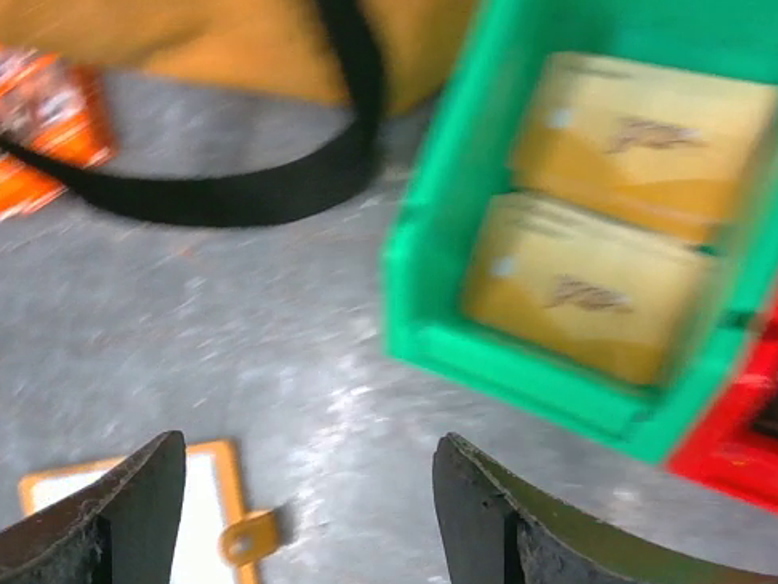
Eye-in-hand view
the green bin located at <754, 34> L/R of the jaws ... right
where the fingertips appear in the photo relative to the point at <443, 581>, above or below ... above
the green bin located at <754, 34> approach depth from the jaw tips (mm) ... 157
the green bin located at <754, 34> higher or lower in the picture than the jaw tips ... higher
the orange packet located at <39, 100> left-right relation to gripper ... left
